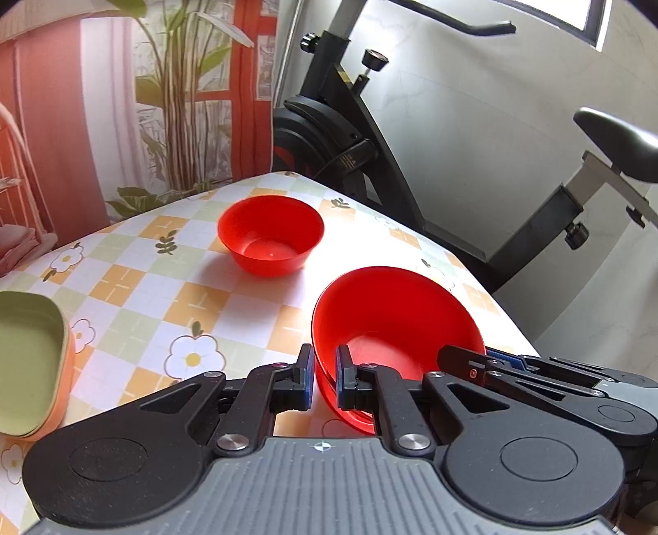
Prompt: Identify whichever of the tabletop @ (135, 288) and the tilted large red plastic bowl @ (395, 321) lies farther from the camera.
Response: The tabletop

Prompt: Can you measure the tilted large red plastic bowl @ (395, 321) to the point at (569, 201)? Use inches.
Response: 18.7 in

Prompt: I want to know how far the black exercise bike @ (353, 136) is from the camera. Use inches.
Response: 25.7 in

Prompt: i need the depth for the point at (114, 368)
Use inches.
Response: 9.4 in

Prompt: Estimate how far from the lens the point at (434, 265) is. Use inches.
Response: 16.8 in

Prompt: Tell me: the point at (290, 287) or the point at (569, 201), which is nearer the camera?
Response: The point at (290, 287)

Prompt: How far away from the viewer does the smaller red plastic bowl @ (270, 235) sit? Use inches.
Response: 15.5 in

Prompt: Looking at this photo, would you say the point at (167, 382) is nearer to the camera than the point at (403, 208)? Return a boolean.
Response: True

